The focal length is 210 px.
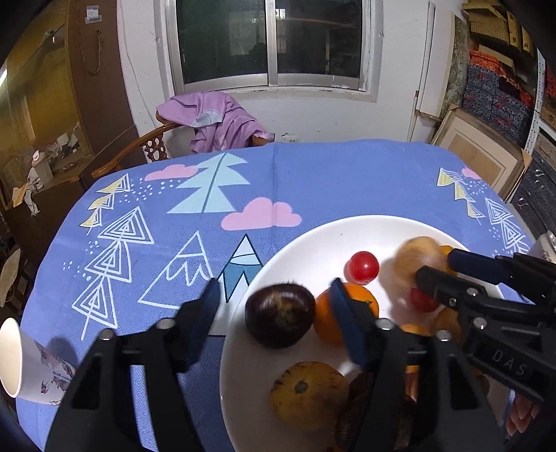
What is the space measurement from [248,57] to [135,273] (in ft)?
3.994

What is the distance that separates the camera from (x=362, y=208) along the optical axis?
0.244 m

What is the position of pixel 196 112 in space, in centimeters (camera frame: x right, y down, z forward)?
(-32.1, -47.5, 73.8)

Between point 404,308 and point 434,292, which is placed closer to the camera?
point 434,292

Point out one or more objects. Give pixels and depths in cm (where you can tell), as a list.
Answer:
- yellowish fruit [309,393]: 8.5 cm
- cherry tomato [362,267]: 15.9 cm
- paper cup [21,362]
- dark purple fruit [278,315]: 11.5 cm
- white plate [313,236]: 17.3 cm
- pale round fruit [417,257]: 13.8 cm

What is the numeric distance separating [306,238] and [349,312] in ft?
0.291

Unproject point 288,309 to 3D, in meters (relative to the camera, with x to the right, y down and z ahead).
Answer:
(0.008, 0.046, 0.117)

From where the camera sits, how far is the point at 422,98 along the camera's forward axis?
893mm

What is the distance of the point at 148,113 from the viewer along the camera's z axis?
35.96 inches

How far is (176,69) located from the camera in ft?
2.838

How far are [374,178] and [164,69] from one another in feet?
3.892

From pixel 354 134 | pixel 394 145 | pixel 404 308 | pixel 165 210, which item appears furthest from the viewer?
pixel 354 134

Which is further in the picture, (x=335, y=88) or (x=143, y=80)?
(x=335, y=88)

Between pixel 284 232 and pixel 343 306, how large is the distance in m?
0.132

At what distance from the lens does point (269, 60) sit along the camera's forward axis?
2.923 feet

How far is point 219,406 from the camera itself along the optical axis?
11.0 cm

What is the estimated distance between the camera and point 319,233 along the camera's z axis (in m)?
0.175

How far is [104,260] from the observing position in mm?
199
